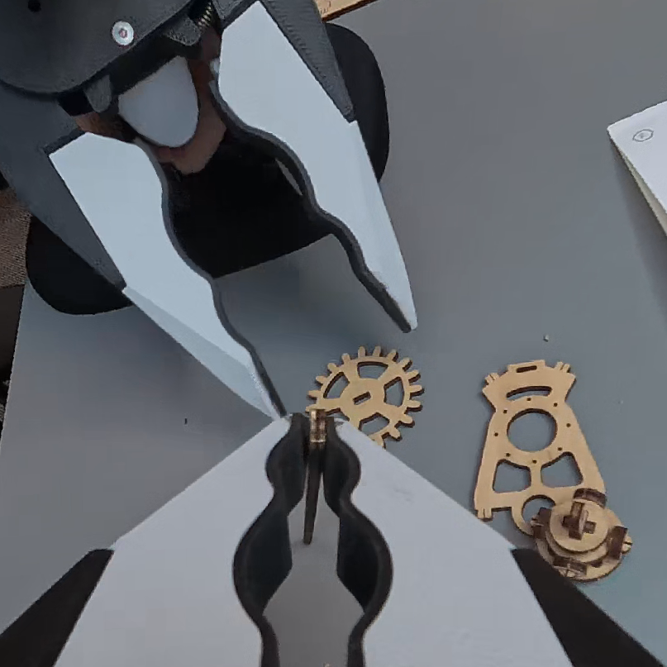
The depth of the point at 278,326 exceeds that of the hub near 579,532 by 11.0 centimetres.
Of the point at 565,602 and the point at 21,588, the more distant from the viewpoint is the point at 21,588.
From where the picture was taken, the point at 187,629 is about 7.6 centimetres away.
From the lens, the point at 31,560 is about 25.4 centimetres away.
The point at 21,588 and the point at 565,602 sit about 23.9 centimetres from each other.
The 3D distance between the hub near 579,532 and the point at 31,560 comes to 21.1 centimetres.
